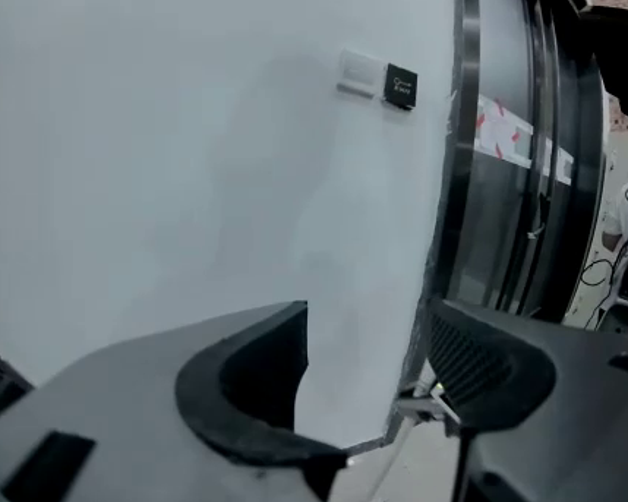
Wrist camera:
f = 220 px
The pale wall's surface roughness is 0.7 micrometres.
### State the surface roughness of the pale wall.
0.7 micrometres

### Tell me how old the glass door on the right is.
The photo doesn't show how old the glass door is, so I can't tell.

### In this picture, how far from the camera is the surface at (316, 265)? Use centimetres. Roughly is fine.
Roughly 45 cm

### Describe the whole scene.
A gripper with two dark, curved fingers is pointed at a plain pale wall with two small square fixtures on it. To the right is a dark-framed glass door with white and red stickers, and part of a cluttered room shows at the far right edge.

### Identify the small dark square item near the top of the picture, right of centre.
It is a small black square panel with light markings, mounted on the wall like a switch or sign.

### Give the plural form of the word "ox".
Oxen

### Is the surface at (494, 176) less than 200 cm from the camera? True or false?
True

